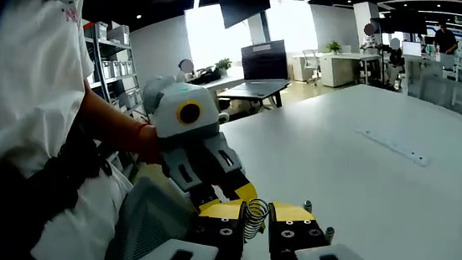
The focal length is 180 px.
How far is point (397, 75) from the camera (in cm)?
301.0
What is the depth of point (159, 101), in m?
0.178
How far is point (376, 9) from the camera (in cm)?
392.4
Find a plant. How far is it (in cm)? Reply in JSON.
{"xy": [224, 64], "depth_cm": 321.1}
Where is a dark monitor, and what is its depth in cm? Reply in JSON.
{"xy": [263, 59], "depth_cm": 101.7}
